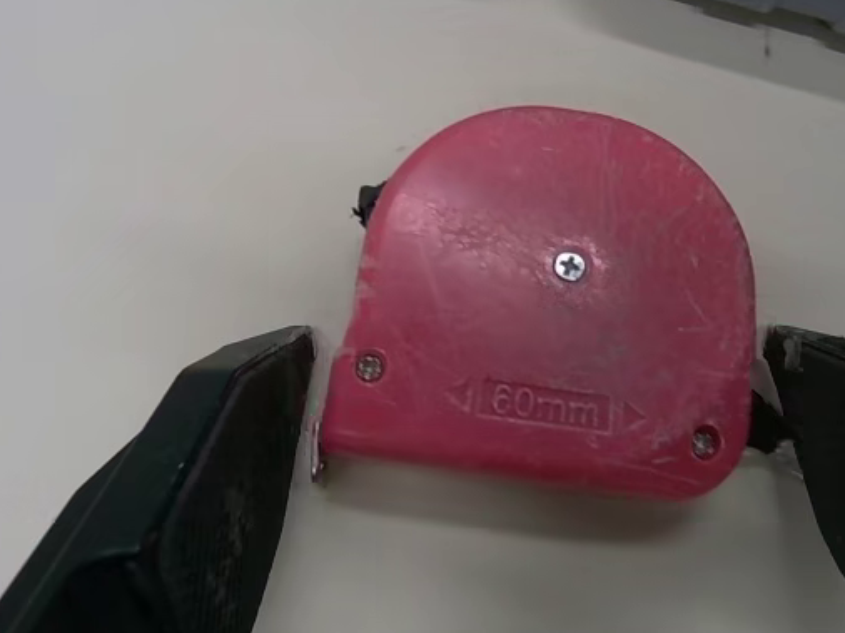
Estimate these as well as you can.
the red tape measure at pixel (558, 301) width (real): 2.1 inches
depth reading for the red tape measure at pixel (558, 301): 3.3 inches
